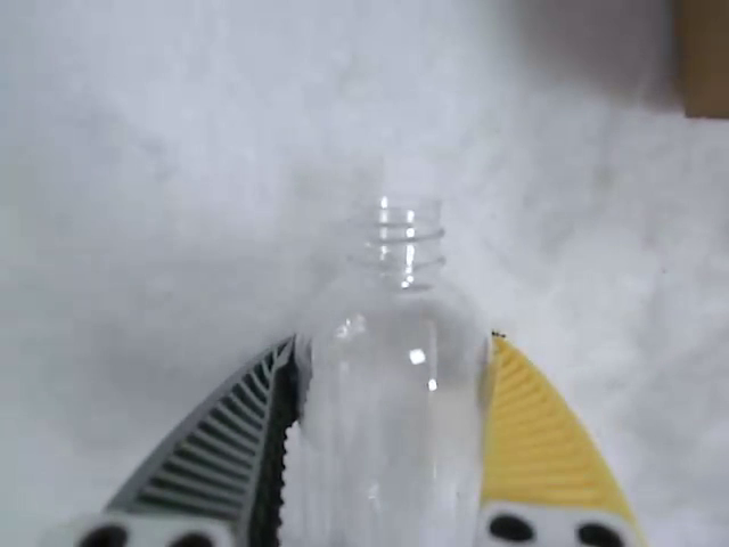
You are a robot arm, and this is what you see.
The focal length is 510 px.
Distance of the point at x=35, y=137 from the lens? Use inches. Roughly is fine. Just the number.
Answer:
5
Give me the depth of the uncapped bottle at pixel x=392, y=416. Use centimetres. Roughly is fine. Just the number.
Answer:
14
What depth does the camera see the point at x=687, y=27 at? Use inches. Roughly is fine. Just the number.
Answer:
4
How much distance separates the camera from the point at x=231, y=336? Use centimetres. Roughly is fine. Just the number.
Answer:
14
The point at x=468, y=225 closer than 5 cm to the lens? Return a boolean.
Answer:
false
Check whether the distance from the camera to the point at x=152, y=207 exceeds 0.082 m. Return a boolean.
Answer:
true
